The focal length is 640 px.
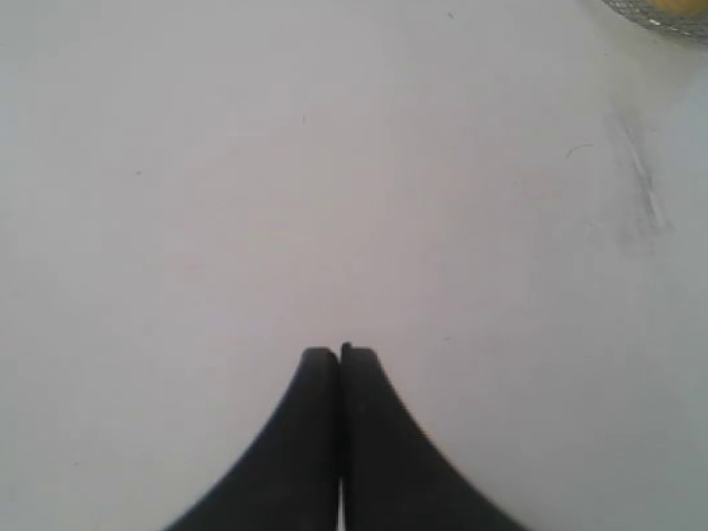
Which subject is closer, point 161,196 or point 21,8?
point 161,196

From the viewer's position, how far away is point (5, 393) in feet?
0.781

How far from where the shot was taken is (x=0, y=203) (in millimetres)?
297

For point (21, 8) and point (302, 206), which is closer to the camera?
point (302, 206)

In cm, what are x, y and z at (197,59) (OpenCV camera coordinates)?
(-9.1, -11.9, 36.5)

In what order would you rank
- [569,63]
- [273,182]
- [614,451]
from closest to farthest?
[614,451]
[273,182]
[569,63]

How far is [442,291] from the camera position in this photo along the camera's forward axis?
10.34 inches

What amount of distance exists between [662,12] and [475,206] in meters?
0.154

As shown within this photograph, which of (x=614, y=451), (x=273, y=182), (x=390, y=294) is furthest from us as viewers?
(x=273, y=182)

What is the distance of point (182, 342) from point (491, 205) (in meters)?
0.145

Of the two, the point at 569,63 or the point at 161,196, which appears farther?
the point at 569,63

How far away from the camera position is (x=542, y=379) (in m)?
0.239

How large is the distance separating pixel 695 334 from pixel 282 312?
0.510 feet

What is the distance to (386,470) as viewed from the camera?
0.080 m

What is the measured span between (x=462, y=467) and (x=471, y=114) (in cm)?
18.2

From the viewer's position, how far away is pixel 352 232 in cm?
28.2

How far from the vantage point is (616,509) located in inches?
8.35

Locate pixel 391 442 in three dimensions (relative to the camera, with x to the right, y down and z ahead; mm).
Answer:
(5, 23, 86)

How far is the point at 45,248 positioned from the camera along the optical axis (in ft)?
0.918

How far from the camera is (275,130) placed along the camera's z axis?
32.4cm

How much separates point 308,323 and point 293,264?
1.18 inches

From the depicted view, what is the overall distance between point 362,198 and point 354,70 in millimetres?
99

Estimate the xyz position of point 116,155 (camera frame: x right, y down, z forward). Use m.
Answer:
(-0.118, -0.055, 0.315)
